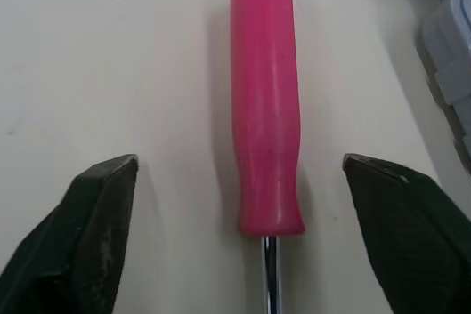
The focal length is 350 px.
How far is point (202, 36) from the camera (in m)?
0.122
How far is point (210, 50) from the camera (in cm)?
12.1
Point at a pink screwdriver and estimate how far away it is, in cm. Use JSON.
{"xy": [263, 47], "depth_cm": 10.5}
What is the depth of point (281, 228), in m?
0.094
